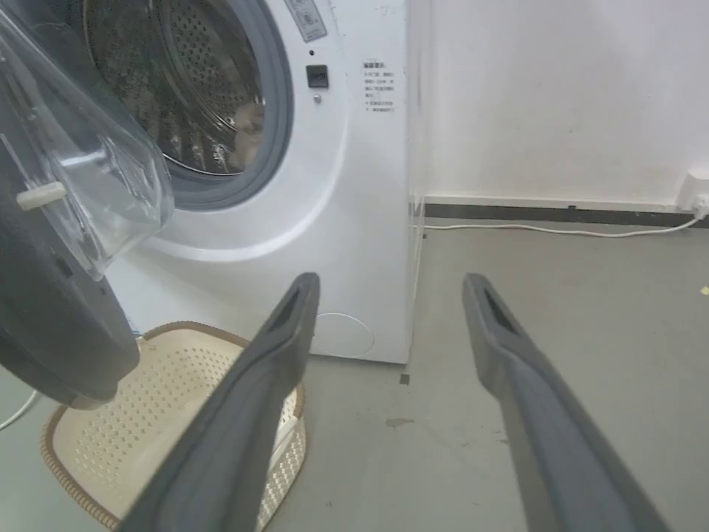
<question>Report the depth value at the point at (481,460).
A. 74 cm
B. 37 cm
C. 26 cm
D. 52 cm</question>
<answer>D</answer>
<question>Estimate the distance that separates the point at (384,377) and the cream basket at (131,413).
A. 89 cm
B. 40 cm</question>
<answer>B</answer>
<question>Where along the depth axis is the cream basket at (131,413), counting from the camera?
A. 57 cm
B. 35 cm</question>
<answer>A</answer>
<question>How far is the point at (249,356) from me, looking through this camera?
A. 4 cm
B. 8 cm
C. 1 cm
D. 2 cm</question>
<answer>B</answer>
<question>Check whether the point at (578,108) lies at a greater depth than the point at (384,377).
A. Yes
B. No</question>
<answer>A</answer>
<question>Determine whether the point at (706,363) is positioned at a distance of less than 100 cm from the camera.
A. Yes
B. No</question>
<answer>A</answer>
<question>How far away does the point at (410,181) sit from the point where this was shot?
A. 67 cm
B. 44 cm</question>
<answer>B</answer>
<question>What depth does the camera see the point at (351,297) at?
A. 102 cm
B. 55 cm</question>
<answer>B</answer>
